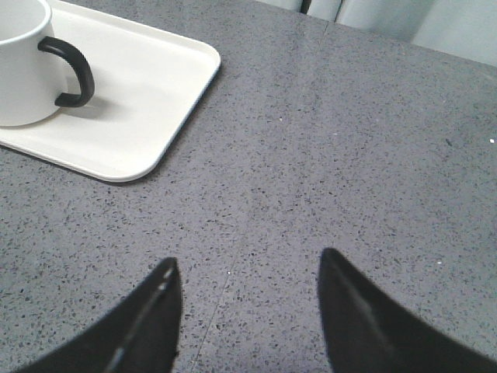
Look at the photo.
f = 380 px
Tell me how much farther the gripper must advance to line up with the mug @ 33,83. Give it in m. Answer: 0.233
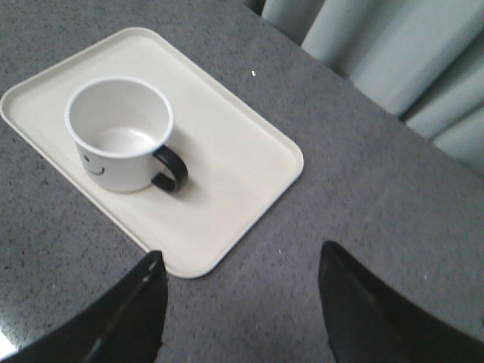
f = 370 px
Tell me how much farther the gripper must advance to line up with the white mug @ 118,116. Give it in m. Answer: 0.308
